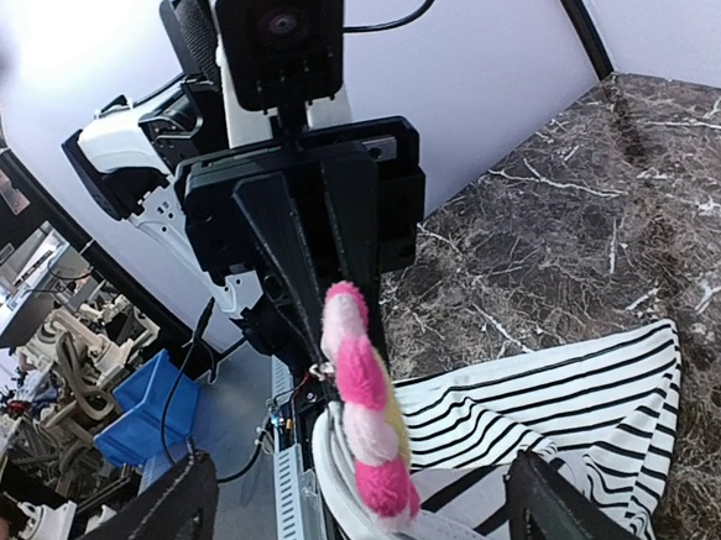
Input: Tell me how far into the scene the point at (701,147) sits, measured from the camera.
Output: ~16.0 inches
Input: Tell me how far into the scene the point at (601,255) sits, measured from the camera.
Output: ~16.7 inches
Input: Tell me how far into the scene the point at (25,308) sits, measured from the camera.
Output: ~30.1 inches
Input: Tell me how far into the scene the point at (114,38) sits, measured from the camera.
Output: ~21.6 inches
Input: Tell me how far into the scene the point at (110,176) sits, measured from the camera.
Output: ~16.3 inches
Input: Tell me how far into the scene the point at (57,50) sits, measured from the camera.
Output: ~20.8 inches
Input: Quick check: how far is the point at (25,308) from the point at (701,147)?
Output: ~50.8 inches
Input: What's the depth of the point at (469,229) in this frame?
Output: ~24.7 inches
